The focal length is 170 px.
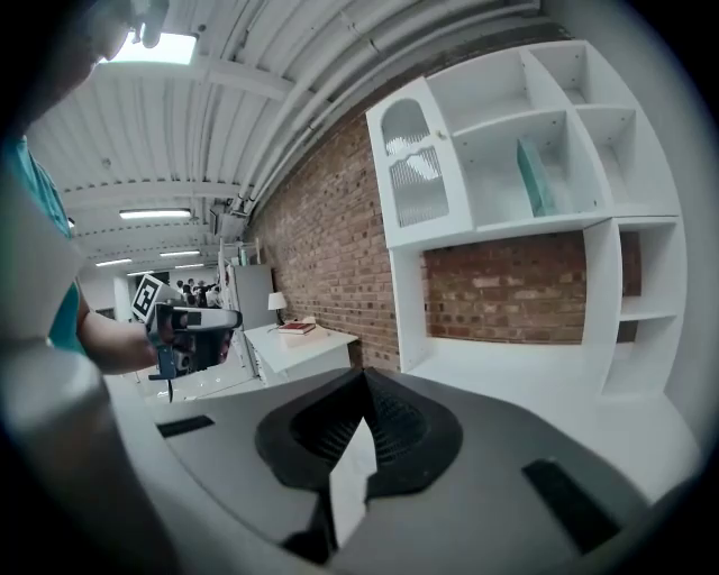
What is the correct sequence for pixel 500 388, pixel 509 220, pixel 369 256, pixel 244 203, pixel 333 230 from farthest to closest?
1. pixel 244 203
2. pixel 333 230
3. pixel 369 256
4. pixel 509 220
5. pixel 500 388

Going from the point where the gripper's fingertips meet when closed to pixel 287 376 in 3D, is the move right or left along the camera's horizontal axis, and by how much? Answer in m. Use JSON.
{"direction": "left", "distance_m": 0.426}

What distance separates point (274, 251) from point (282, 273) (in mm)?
395

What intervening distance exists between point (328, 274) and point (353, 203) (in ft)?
1.952

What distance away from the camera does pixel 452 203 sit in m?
0.428

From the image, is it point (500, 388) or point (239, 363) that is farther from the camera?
point (239, 363)

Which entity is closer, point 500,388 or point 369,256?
point 500,388

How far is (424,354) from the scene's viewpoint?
2.507 ft

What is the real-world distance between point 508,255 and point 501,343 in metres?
0.385

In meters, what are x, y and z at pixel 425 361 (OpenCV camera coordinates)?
(0.278, 0.331, 0.716)

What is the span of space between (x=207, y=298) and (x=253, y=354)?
12.703 ft

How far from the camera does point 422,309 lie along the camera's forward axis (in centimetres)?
78.6

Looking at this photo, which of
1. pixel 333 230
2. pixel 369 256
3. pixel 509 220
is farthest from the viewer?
pixel 333 230

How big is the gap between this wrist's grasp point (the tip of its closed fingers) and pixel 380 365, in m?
1.156

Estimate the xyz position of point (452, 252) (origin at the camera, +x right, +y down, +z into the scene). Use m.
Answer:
(0.412, -0.170, 0.735)

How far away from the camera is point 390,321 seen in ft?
3.404

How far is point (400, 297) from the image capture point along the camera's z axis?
639mm

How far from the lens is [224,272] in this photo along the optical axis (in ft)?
6.779

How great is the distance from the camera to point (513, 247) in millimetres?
552

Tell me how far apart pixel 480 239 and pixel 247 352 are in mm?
2574

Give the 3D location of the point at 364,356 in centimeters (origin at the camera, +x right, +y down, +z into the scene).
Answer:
(0.3, 51.9, 123.9)

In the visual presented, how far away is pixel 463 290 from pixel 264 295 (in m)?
2.258

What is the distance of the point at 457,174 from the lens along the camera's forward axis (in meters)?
0.399

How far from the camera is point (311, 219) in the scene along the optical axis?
57.57 inches

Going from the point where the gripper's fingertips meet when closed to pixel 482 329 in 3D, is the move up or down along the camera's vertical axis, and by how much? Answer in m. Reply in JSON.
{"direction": "down", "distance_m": 0.137}

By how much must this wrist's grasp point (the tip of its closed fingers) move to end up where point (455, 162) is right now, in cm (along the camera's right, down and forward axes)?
(27.4, -42.2, 28.7)
